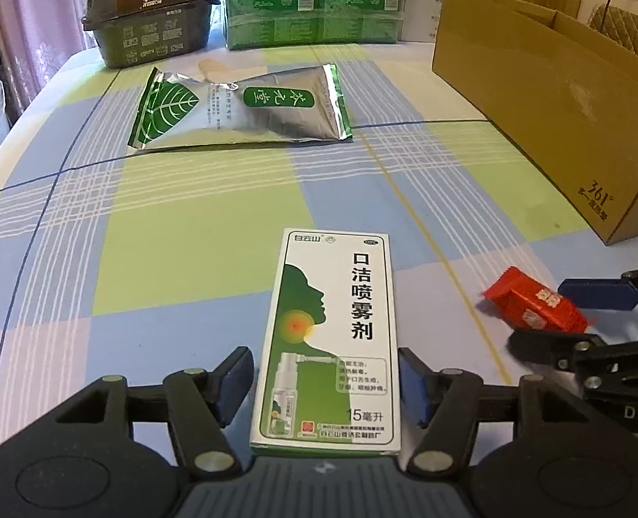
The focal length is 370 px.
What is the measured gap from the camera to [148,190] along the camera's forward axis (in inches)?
10.64

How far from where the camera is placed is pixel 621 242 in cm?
25.0

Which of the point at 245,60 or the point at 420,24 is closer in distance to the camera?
the point at 245,60

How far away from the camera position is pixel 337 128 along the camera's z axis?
1.044 feet

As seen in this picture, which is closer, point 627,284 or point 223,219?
point 627,284

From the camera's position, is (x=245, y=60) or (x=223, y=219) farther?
(x=245, y=60)

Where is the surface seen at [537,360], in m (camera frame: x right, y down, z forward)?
(0.115, 0.053, 0.168)

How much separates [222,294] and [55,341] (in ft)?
0.360

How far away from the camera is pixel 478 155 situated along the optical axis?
1.049 feet

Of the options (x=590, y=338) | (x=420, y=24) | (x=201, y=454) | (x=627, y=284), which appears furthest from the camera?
(x=420, y=24)

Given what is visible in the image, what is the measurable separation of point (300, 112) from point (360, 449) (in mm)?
273

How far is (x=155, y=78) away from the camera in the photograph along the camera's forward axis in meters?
0.303

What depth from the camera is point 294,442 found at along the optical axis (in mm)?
115

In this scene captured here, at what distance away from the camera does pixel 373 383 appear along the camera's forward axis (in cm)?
13.1

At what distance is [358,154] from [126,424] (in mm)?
281

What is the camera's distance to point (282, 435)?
0.382 feet

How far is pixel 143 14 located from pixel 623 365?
596mm

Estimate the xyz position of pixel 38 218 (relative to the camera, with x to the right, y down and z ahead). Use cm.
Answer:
(-23.5, -3.5, 24.8)

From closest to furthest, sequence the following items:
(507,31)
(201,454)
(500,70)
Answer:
(201,454) → (507,31) → (500,70)

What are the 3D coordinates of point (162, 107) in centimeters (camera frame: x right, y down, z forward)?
(-14.1, -13.6, 29.6)

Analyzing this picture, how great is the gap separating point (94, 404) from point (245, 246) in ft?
0.543

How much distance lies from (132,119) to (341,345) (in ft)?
1.135

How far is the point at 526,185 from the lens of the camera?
0.293 meters
